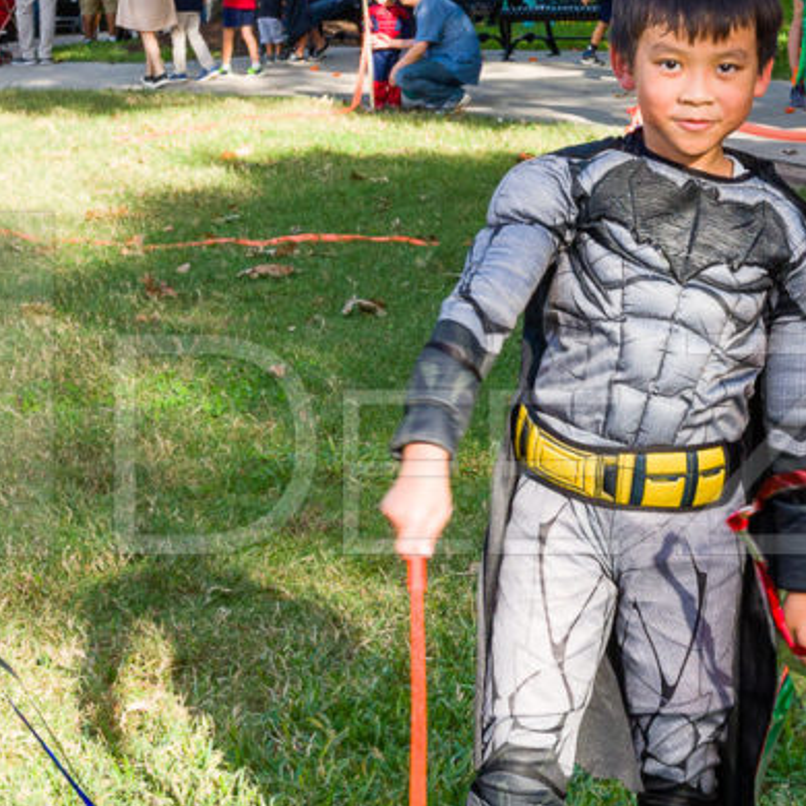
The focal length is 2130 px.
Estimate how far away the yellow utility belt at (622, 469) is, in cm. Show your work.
Edge pixels: (512, 445), (727, 486)
Real size: about 32.4 cm
Apparent size = sqrt((727 - 512)^2 + (486 - 445)^2) = 219 px
Distance = focal length * real size / apparent size = 2130 * 32.4 / 219 = 315.1 cm
